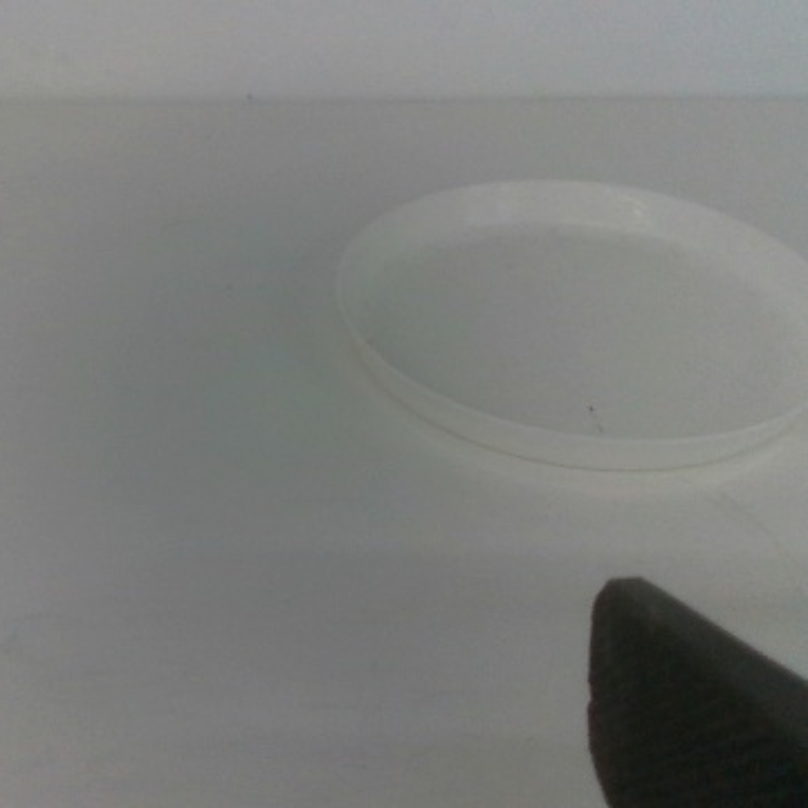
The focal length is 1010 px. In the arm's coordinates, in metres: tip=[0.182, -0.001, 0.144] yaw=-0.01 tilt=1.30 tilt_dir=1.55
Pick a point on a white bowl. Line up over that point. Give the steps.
White bowl: pixel (584, 322)
Going straight down, the gripper lands: below the image
Gap right in the image ≈ 0.128 m
Gap up in the image ≈ 0.260 m
Image right, in the arm's axes = (cos(yaw), sin(yaw)) = (cos(-0.01), sin(-0.01)) = (1.000, -0.010)
Image up, in the arm's axes = (-sin(yaw), cos(yaw)) = (0.010, 1.000)
Move = gap right * image right + gap up * image up = 0.128 * (1.000, -0.010) + 0.260 * (0.010, 1.000) = (0.131, 0.259) m
Target = tip + move = (0.182, -0.001) + (0.131, 0.259) = (0.313, 0.258) m
Distance to move = sqrt(0.131^2 + 0.259^2) = 0.290 m
Lined up before the move (within 0.02 m)? 0.290 >= 0.02, so no
